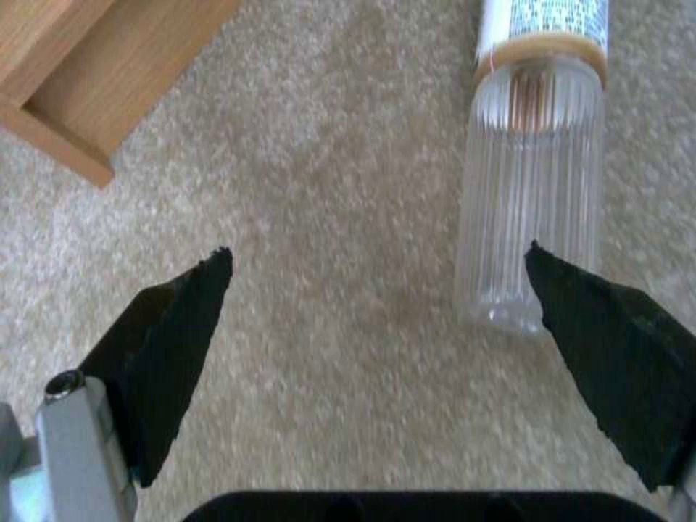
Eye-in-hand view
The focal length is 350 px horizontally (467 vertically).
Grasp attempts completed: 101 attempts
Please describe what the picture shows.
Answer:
The picture shows a clear ribbed plastic container with a label and part of a wooden object lying on a beige carpet, with the dark fingers of a gripper at the lower left and right.
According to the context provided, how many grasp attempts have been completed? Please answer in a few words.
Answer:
101 attempts
which is deeper the spot at pixel (238, 242) or the spot at pixel (148, 315)
Answer:
the spot at pixel (238, 242)
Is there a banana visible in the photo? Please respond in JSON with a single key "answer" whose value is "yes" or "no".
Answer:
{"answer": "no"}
the beige carpet near (327, 218) vs the spot at pixel (560, 260), which is further away
Answer:
the beige carpet near (327, 218)
Is the spot at pixel (507, 402) in excess of 10 centimeters from the lens?
Answer:
yep
Check: the spot at pixel (390, 215) nearer than 40 centimeters to camera?
Answer:
yep
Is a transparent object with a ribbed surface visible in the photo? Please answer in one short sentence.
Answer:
Yes, a transparent object with a ribbed surface is visible.
